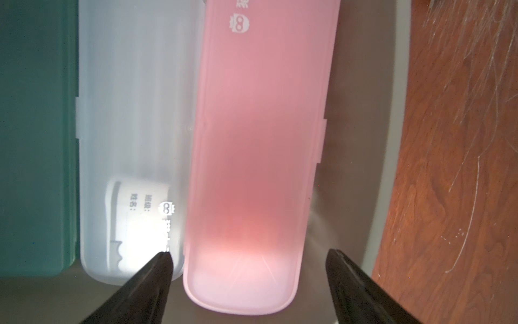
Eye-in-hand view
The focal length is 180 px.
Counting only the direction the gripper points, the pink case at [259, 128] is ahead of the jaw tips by 3.8 centimetres.
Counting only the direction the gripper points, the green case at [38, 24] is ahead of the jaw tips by 6.5 centimetres.
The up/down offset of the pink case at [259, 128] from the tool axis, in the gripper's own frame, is 5.6 centimetres up.
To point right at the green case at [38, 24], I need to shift 12.7 centimetres to the left and 10.7 centimetres up.
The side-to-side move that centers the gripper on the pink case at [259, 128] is 0.3 centimetres to the right.
